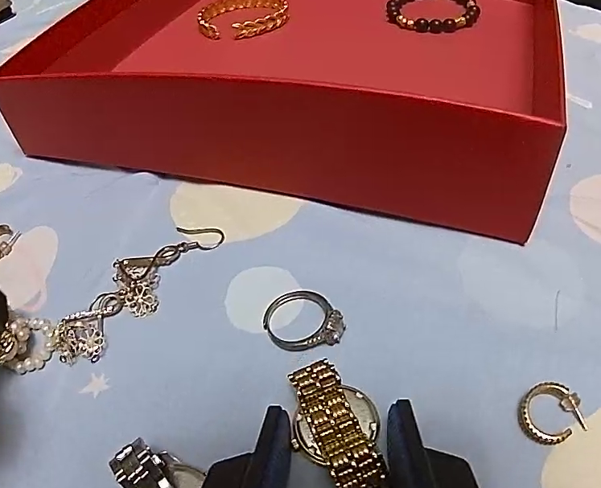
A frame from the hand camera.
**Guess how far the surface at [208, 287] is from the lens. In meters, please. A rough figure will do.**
0.16 m

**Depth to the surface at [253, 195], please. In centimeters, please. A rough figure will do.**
19 cm

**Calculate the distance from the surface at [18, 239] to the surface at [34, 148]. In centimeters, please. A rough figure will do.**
6 cm

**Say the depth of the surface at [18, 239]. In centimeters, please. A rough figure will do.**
19 cm

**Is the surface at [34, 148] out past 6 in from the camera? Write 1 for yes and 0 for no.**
1

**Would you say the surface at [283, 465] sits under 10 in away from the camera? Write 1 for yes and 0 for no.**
1

